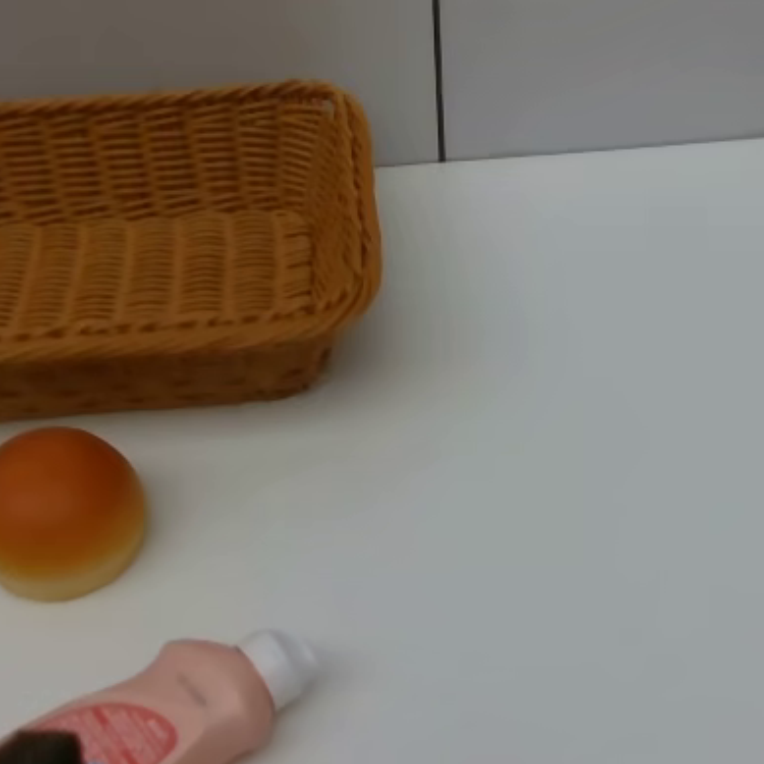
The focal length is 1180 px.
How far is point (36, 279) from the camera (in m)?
0.601
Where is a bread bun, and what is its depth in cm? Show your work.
Pixel: (55, 511)
Edge pixels: (0, 445), (112, 579)
Span in pixels = sqrt((112 - 0)**2 + (579 - 445)**2) = 175 px
True span ~ 6.8 cm
Depth = focal length * true span / span in pixels = 1180 * 6.8 / 175 = 45.9 cm
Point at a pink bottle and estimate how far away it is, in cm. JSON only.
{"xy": [154, 743], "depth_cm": 39.0}
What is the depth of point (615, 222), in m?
0.627
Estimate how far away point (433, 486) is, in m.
0.505
